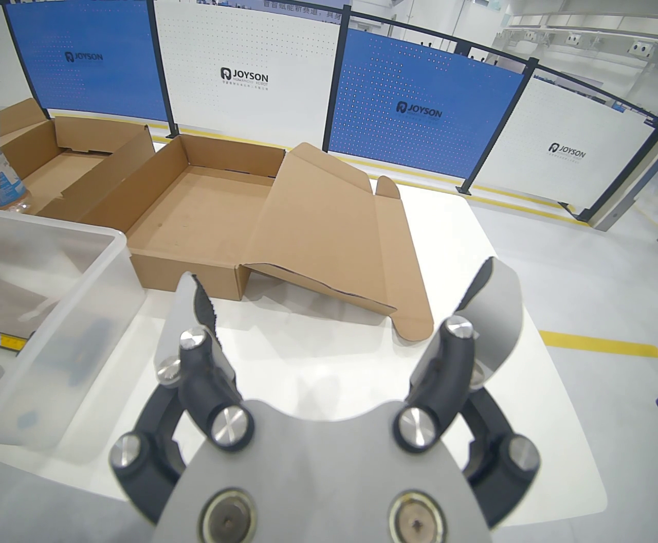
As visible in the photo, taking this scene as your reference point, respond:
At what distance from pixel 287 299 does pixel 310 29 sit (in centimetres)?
224.7

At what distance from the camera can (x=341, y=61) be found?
185.1 cm

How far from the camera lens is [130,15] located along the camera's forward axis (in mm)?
1690

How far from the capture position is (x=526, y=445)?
0.061m

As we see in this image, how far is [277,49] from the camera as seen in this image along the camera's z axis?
183.2cm

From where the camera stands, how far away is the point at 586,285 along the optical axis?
168.5 centimetres

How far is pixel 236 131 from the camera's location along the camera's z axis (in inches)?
90.76

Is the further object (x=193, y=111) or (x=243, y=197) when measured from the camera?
(x=193, y=111)

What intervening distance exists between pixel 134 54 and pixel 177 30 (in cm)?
47.3

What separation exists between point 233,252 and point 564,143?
2943 mm

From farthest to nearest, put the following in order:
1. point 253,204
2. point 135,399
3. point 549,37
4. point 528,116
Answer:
point 549,37 → point 528,116 → point 253,204 → point 135,399

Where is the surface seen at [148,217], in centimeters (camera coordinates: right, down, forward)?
(-29.2, -7.0, 39.0)

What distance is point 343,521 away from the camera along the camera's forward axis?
4.5 centimetres

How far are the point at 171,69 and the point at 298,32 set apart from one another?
1.138 m

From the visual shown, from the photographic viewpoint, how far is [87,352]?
0.698 feet

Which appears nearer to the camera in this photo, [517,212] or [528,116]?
[528,116]

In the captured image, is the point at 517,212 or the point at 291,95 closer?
the point at 291,95

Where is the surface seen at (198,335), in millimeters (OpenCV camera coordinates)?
(-44, 25, 82)

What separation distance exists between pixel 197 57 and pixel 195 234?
93.44 inches

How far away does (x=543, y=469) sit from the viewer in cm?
23.0

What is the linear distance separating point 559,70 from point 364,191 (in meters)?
3.107

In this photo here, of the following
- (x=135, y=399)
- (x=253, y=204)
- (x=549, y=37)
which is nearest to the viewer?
(x=135, y=399)

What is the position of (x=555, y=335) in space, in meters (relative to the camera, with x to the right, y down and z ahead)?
(1.286, 0.423, 1.328)
